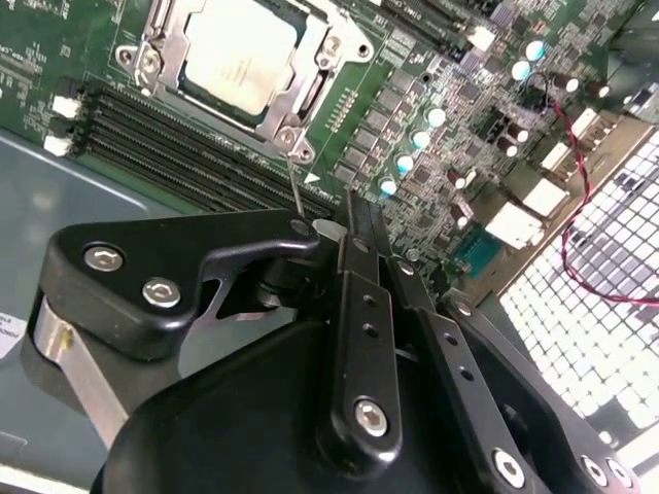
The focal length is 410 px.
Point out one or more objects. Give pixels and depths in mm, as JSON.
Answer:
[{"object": "thin steel socket lever", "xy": [297, 189], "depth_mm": 215}, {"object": "green motherboard", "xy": [432, 93], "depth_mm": 193}, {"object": "silvery square cpu", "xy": [242, 57], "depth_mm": 179}]

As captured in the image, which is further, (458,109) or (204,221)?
(458,109)

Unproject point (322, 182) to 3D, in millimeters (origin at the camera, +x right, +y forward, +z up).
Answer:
(-3, 216, 33)

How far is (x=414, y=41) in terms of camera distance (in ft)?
0.599

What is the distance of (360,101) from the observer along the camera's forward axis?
7.70 inches

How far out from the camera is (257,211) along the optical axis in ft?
0.359

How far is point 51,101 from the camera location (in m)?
0.197

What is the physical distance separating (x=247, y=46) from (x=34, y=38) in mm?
99

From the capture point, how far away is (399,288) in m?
0.111

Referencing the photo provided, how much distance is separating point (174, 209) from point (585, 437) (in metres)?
0.205

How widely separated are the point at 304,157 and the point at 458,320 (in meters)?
0.128

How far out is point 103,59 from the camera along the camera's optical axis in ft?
0.616

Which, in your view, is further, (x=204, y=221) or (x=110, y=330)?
(x=204, y=221)

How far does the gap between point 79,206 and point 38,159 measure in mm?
39

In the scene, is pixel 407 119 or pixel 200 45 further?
pixel 407 119

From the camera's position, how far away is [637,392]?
0.126 meters

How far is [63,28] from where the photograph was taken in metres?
0.182

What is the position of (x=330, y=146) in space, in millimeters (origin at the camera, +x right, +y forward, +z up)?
(1, 206, 50)
